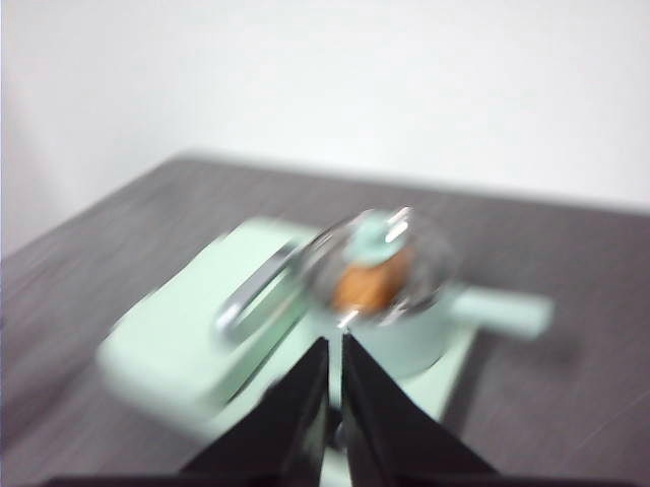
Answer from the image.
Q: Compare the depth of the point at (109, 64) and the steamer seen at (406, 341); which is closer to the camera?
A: steamer seen at (406, 341)
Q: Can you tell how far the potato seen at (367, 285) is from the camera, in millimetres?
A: 440
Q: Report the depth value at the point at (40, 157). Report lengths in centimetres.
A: 148.1
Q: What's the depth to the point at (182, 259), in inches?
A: 29.8
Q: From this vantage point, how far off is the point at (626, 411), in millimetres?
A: 436
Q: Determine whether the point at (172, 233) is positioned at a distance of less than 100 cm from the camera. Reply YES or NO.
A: YES
